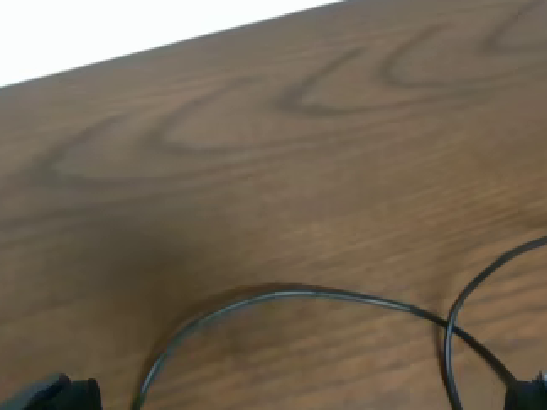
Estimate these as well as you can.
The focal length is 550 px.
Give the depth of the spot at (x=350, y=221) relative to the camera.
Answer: 0.401 m
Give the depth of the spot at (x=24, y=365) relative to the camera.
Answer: 0.349 m
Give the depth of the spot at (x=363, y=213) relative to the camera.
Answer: 0.405 m
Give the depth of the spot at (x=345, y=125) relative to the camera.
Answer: 0.449 m
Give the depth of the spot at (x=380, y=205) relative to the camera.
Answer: 0.408 m
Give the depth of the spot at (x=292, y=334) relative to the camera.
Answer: 0.356 m
